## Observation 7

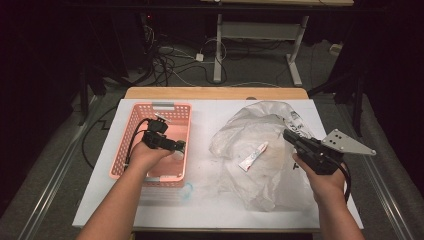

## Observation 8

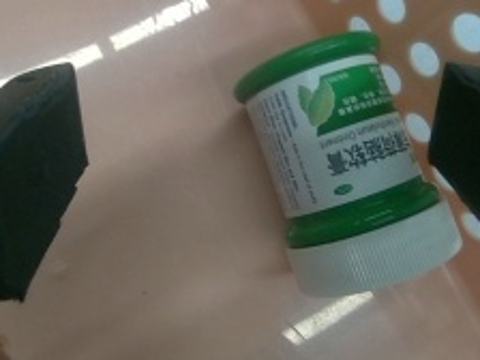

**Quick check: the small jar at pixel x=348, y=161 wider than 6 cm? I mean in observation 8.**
Nope

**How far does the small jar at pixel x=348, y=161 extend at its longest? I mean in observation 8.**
Approx. 5.5 cm

